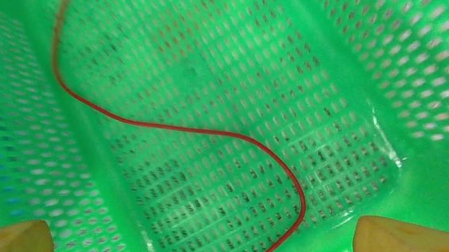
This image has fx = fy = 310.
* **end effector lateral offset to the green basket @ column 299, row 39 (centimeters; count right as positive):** 7
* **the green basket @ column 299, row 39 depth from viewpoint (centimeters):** 22
